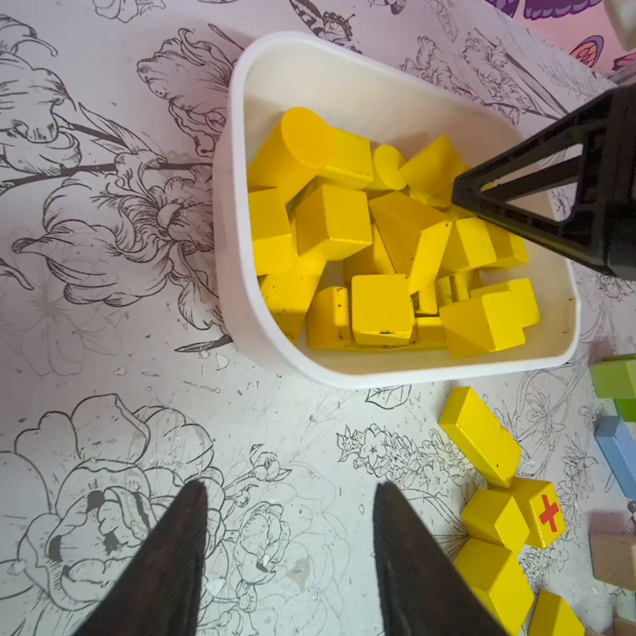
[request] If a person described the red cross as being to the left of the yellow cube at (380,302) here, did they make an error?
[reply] yes
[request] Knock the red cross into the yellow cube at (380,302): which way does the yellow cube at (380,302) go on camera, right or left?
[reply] left
